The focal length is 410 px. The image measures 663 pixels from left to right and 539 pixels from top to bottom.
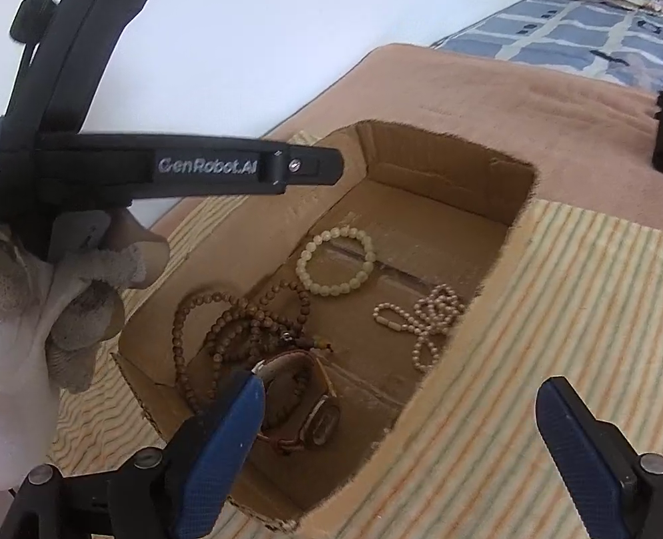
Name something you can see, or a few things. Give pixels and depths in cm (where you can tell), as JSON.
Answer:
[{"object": "striped cloth", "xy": [627, 335], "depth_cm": 20.2}, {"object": "pale bead bracelet", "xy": [337, 262]}, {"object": "cardboard box", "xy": [517, 202]}]

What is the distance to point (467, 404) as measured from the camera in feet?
0.70

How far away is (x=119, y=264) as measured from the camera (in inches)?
5.42

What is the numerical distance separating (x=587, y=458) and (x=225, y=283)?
259mm

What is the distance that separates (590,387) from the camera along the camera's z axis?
0.19 meters

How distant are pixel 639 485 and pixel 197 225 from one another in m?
0.40

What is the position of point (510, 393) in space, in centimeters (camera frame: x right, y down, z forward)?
(9.9, 7.1, 20.8)

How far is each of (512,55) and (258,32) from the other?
39.2 centimetres

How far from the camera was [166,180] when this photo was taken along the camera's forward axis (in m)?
0.11

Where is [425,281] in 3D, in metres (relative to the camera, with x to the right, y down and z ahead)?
(0.063, 0.008, 0.271)

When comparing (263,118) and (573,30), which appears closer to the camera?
(263,118)

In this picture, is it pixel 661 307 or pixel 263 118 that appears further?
pixel 263 118

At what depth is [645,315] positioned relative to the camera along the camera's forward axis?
0.20m

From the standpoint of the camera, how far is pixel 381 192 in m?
0.34

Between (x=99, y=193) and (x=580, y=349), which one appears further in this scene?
(x=580, y=349)

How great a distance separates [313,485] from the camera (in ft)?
0.67

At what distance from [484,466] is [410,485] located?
40 mm

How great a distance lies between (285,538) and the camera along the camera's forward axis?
19.2cm
